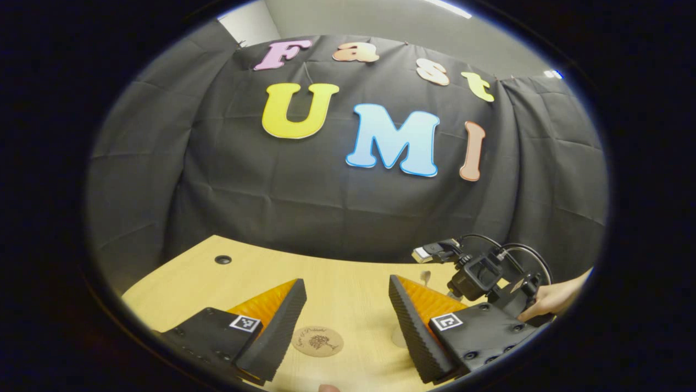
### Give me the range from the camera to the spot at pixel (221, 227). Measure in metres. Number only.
0.757

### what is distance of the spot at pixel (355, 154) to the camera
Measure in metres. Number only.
0.770

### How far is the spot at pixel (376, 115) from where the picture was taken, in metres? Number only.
0.746

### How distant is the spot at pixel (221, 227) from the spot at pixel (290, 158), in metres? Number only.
0.574

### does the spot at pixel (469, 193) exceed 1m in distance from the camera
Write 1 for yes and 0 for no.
0

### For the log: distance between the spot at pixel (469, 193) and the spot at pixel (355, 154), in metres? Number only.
0.630

